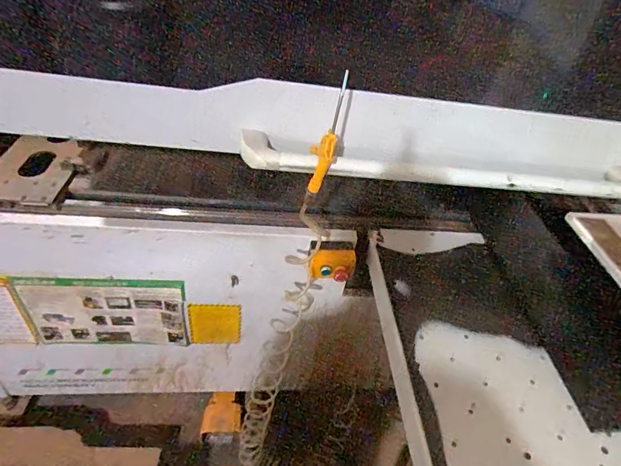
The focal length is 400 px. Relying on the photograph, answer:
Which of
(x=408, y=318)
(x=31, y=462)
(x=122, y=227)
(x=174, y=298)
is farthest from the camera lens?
(x=31, y=462)

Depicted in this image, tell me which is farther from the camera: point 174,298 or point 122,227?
point 174,298

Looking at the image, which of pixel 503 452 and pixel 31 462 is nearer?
pixel 503 452

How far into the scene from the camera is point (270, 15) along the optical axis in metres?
0.878

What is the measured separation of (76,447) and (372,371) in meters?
1.032

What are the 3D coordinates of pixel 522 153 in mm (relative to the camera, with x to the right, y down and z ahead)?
(664, -247, 1192)

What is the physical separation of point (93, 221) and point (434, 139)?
36.82 inches

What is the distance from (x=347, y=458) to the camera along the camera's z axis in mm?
1411

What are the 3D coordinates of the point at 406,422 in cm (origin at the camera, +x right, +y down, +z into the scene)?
(17.4, 34.0, 72.3)

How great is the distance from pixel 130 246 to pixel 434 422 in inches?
31.67

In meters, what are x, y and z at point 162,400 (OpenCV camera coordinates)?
(-0.526, 0.597, 1.492)

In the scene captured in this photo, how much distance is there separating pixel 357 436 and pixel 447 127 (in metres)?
1.096

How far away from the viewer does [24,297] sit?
110.0cm

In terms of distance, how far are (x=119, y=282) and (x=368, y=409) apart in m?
0.942

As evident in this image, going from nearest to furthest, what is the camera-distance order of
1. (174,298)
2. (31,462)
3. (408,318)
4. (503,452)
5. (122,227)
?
(503,452) → (408,318) → (122,227) → (174,298) → (31,462)

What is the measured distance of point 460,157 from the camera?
1.218m

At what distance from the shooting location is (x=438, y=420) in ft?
2.254

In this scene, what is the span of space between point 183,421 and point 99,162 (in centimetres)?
97.7

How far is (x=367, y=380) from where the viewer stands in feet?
4.790

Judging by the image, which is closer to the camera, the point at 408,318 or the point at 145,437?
the point at 408,318

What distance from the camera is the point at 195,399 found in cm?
152.1

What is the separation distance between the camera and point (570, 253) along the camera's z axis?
97.0 cm

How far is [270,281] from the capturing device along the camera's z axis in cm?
122.3
